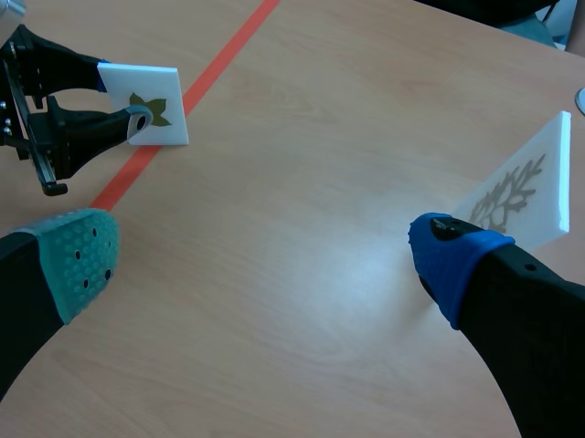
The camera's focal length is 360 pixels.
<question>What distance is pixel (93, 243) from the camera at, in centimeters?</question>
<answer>9.9 cm.</answer>
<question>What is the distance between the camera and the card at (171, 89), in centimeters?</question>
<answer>31.1 cm.</answer>
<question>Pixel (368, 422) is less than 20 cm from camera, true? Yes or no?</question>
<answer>No.</answer>
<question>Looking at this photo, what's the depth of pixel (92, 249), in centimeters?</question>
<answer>9.9 cm.</answer>
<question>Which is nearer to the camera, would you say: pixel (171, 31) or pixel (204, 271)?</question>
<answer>Pixel (204, 271).</answer>
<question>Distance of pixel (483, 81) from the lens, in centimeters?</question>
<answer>47.1 cm.</answer>
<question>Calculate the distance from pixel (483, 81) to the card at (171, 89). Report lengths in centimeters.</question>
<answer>39.9 cm.</answer>
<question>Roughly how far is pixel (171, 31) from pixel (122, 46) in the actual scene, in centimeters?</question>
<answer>6.5 cm.</answer>
